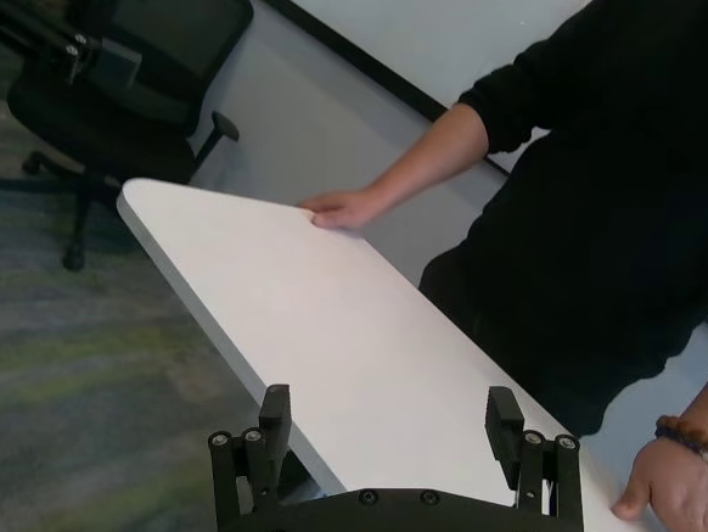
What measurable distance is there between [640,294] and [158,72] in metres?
1.375

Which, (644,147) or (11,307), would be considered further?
(11,307)

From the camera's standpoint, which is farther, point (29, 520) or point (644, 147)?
point (29, 520)

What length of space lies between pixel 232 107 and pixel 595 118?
4.321 ft

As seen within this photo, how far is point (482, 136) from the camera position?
2.226ft

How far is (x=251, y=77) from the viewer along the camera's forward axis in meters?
1.575

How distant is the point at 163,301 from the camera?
53.73 inches

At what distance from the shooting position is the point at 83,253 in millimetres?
1295

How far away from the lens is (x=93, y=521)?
85.3cm

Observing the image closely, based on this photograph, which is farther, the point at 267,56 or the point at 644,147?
the point at 267,56

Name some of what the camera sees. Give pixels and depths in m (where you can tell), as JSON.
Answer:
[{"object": "black office chair", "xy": [88, 127], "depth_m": 1.172}, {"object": "tabletop", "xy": [332, 328]}]

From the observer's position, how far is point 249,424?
1.211 m

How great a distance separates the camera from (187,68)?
1449mm

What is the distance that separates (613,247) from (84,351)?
1.097 m

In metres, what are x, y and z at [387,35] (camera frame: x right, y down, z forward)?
(0.092, -0.628, 1.311)

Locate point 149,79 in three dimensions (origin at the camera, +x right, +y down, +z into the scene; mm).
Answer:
(-596, -541, 1396)

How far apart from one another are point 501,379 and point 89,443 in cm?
83.0

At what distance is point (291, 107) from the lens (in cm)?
152.6
